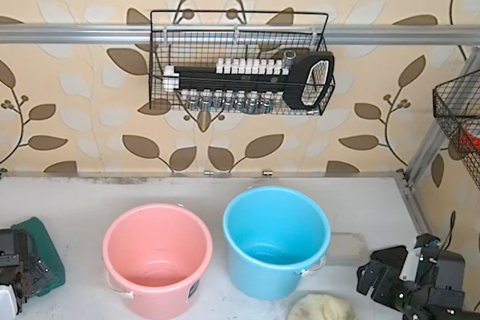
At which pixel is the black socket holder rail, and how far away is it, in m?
(303, 79), 0.854 m
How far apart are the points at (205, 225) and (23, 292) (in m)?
0.386
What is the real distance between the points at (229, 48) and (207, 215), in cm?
36.1
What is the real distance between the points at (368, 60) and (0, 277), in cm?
88.9
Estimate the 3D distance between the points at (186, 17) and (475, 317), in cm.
75.2
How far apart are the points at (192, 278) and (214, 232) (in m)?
0.119
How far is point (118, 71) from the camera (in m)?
1.014
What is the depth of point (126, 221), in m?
0.900
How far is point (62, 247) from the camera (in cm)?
108.6
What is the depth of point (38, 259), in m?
0.850
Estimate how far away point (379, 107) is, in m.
1.096
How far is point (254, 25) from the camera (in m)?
0.924
